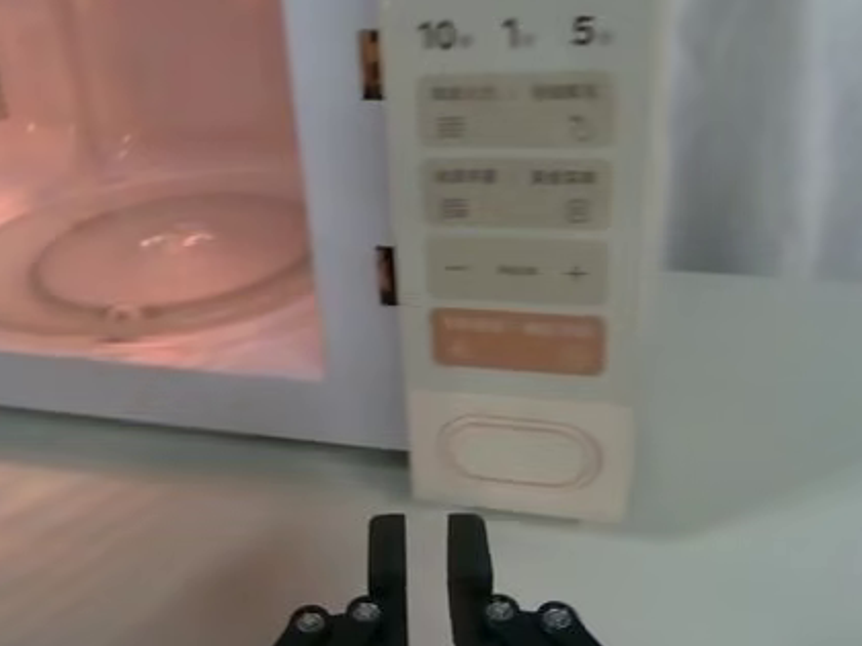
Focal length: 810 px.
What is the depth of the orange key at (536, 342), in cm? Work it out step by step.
Physical size ~ 5.8 cm
Edge pixels: (432, 334), (606, 348)
Size in pixels = sqrt((606 - 432)**2 + (348 - 334)**2) = 175 px
Depth = focal length * physical size / size in pixels = 810 * 5.8 / 175 = 26.8 cm
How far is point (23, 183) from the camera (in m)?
0.55
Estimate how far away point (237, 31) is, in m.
0.56
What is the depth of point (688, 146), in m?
0.56
